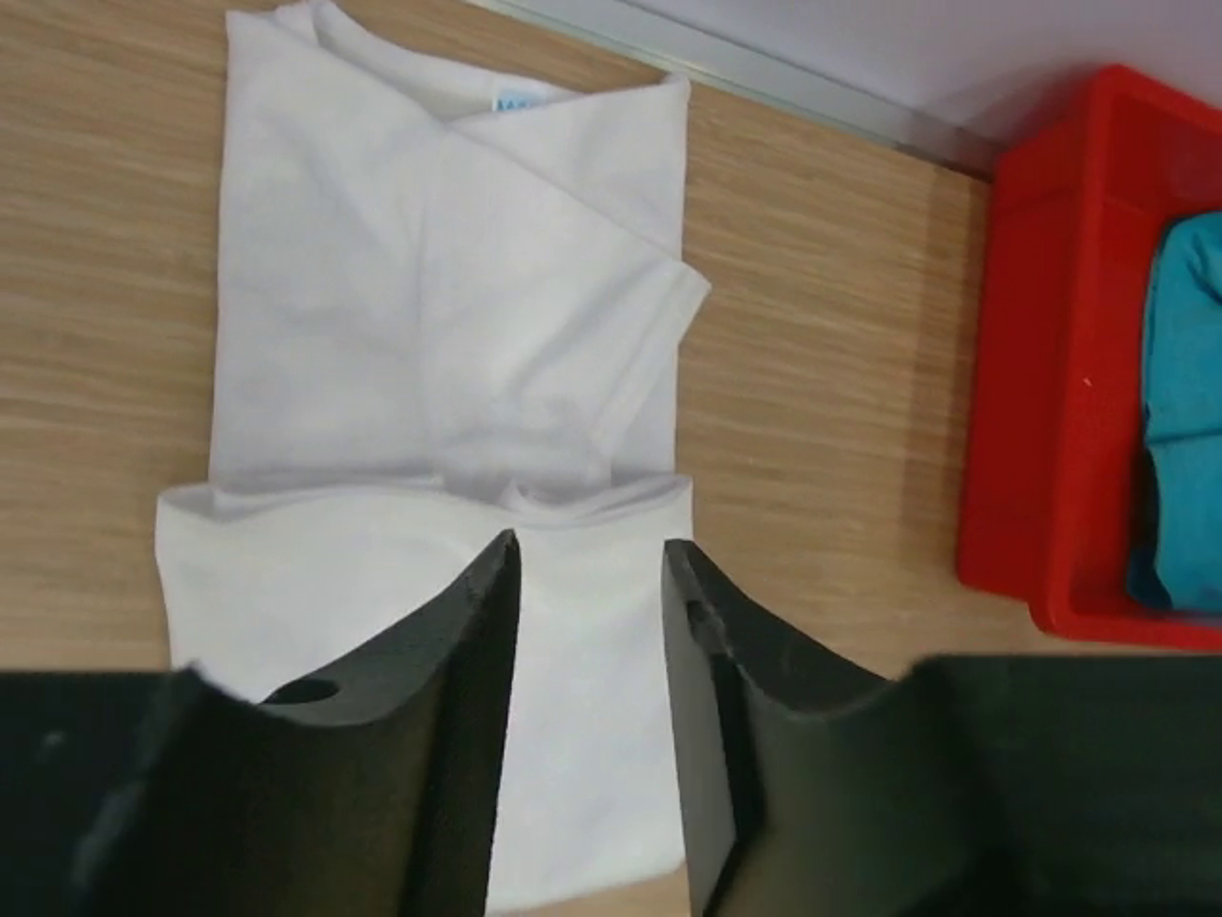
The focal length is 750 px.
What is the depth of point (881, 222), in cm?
41.9
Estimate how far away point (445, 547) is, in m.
0.310
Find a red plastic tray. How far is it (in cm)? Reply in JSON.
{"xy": [1089, 195], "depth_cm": 36.7}
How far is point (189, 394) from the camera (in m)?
0.296
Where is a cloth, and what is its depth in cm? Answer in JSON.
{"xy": [461, 297], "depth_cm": 33.5}
